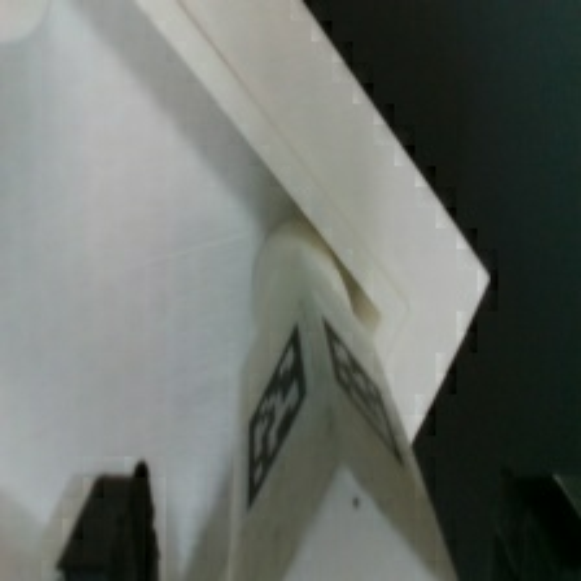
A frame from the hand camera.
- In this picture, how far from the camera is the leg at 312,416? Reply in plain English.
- Approximately 7.5 cm.
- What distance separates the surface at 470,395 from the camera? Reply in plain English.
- Maybe 17.9 cm.
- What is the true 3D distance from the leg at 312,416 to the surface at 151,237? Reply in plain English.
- Around 9.2 cm, point to point.
